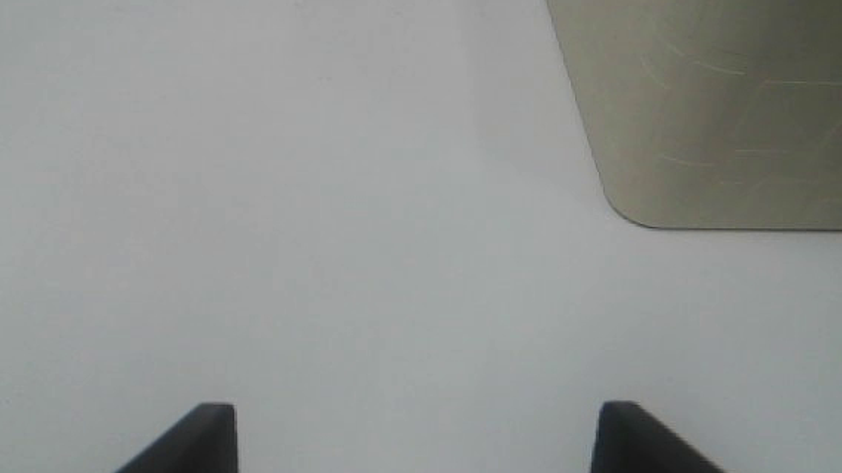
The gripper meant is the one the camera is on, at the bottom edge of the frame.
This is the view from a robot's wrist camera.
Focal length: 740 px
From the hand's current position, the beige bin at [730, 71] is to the right.
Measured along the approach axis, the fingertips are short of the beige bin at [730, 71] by 27.2 cm.
